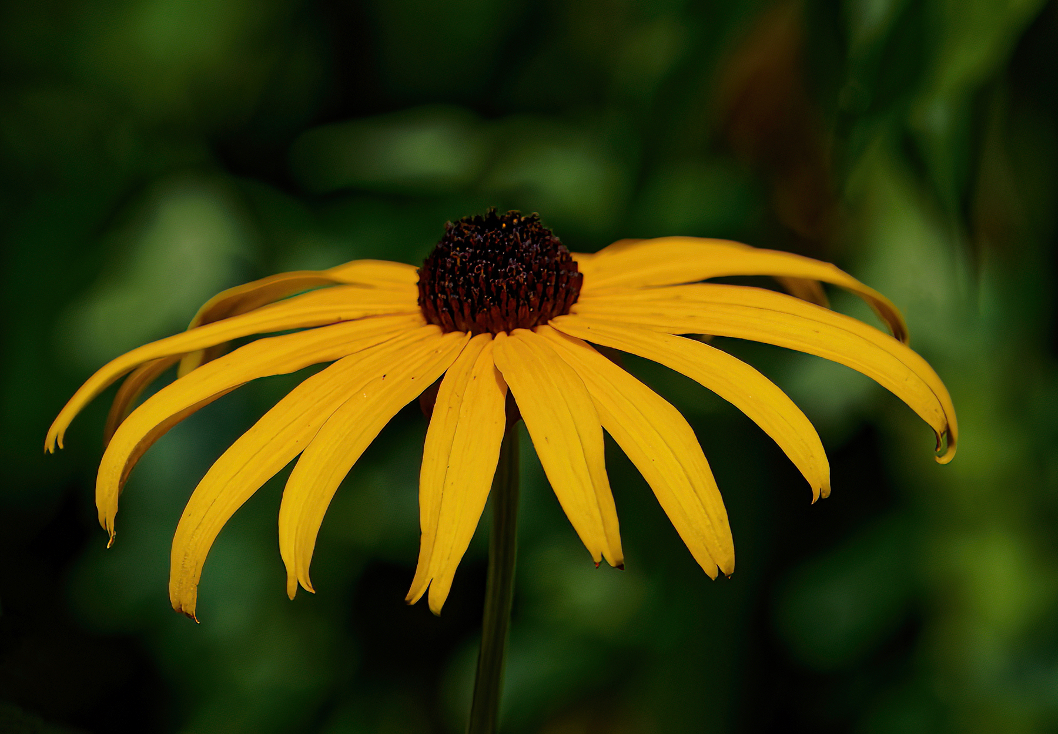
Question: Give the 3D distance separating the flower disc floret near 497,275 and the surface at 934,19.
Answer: 6.1 cm

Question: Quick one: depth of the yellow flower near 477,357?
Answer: 9.2 cm

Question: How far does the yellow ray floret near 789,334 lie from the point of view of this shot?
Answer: 9.1 cm

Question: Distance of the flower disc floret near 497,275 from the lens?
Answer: 10.0 cm

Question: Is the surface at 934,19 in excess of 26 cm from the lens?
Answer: no

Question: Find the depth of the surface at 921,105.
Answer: 12.6 cm

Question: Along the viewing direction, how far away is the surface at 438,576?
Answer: 7.4 cm

